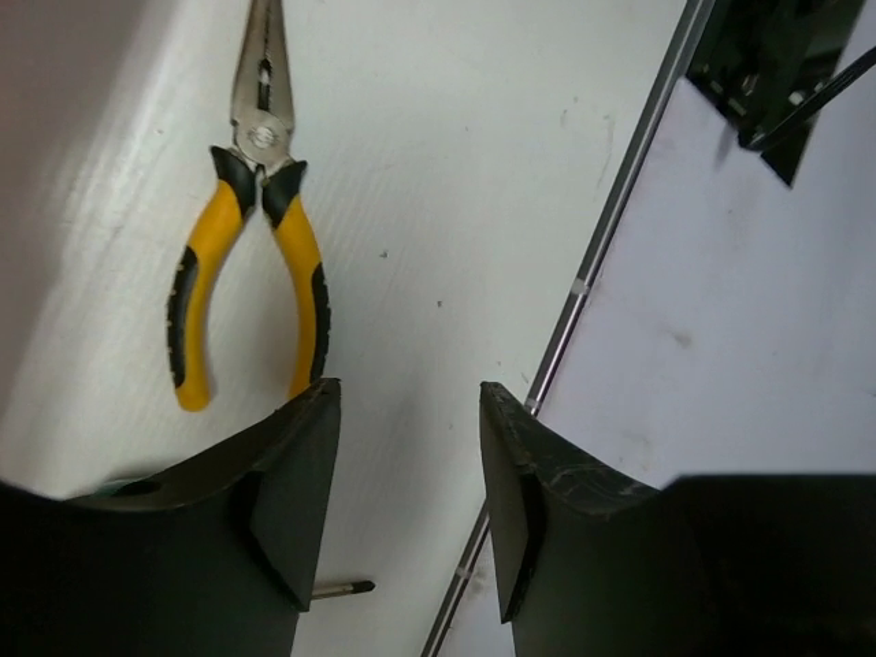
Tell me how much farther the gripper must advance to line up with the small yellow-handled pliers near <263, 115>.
About 0.104 m.
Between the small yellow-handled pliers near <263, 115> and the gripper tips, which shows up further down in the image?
The gripper tips.
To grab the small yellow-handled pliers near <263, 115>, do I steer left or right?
Left.
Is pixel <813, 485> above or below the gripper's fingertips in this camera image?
Below.
